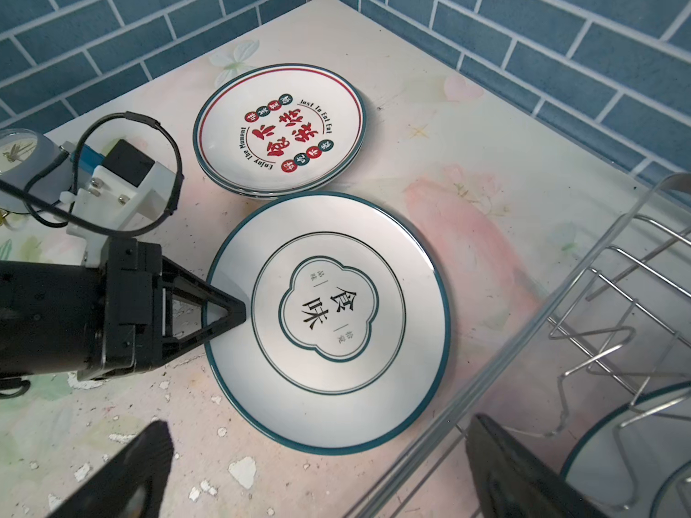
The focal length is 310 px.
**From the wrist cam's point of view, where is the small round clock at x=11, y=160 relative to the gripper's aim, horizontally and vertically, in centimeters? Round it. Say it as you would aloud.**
Thirty-three centimetres to the left / two centimetres up.

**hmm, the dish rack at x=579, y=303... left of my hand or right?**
Right.

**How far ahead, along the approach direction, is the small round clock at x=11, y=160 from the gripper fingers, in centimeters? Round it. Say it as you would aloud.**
Twenty-nine centimetres.

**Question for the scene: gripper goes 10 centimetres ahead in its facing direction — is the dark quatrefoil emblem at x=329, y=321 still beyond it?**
Yep.

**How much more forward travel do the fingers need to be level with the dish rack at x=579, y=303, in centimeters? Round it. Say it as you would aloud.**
Sixteen centimetres.

